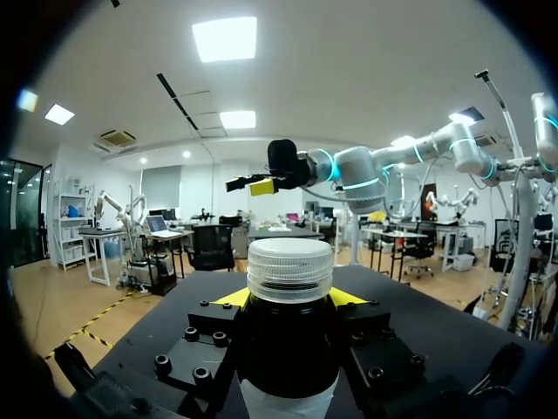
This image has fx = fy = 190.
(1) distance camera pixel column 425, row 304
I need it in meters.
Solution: About 0.32 meters from the camera.
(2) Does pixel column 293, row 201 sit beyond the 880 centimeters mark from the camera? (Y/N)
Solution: N
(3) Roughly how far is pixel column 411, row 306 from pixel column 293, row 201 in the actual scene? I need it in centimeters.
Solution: I get 407 centimeters.
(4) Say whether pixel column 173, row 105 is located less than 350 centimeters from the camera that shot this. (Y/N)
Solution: Y
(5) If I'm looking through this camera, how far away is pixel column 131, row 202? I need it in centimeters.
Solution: Pixel column 131, row 202 sits about 197 centimeters away.
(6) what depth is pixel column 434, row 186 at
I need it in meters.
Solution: I'd say 4.27 meters.
